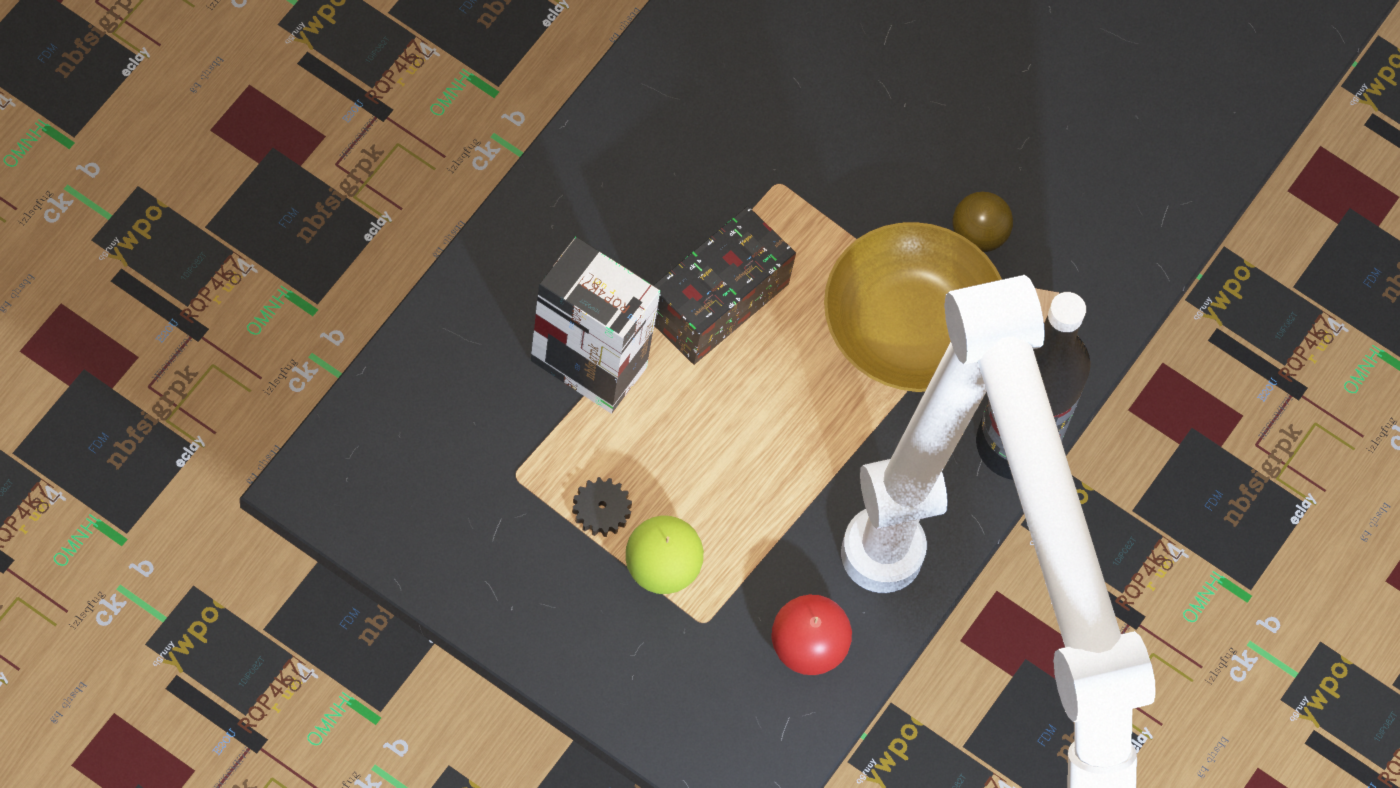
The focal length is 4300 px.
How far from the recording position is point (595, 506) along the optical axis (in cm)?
389.3

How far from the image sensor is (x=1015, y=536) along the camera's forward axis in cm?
460.5

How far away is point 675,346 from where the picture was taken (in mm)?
3972

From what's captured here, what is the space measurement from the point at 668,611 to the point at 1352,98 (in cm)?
134.7

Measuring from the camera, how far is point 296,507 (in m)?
3.884

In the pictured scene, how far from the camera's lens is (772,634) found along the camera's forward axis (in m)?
3.833

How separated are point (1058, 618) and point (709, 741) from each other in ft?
2.019

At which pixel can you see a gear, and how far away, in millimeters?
(597, 514), 3890 millimeters

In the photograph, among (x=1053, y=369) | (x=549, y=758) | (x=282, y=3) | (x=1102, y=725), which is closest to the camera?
(x=1102, y=725)

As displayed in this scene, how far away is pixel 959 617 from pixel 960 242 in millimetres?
676

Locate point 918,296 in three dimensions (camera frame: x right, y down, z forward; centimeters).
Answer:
(20.4, -9.1, 401.0)

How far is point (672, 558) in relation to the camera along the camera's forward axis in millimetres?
3824

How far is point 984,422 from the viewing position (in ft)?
12.838

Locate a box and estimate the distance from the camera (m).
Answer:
(722, 284), 3.924 m

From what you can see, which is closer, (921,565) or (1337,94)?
(921,565)

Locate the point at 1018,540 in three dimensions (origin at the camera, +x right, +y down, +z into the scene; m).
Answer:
(0.341, 0.157, 4.603)

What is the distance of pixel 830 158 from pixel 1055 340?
1.413 ft

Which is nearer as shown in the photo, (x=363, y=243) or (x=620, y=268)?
(x=620, y=268)

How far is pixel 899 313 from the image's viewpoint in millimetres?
4002
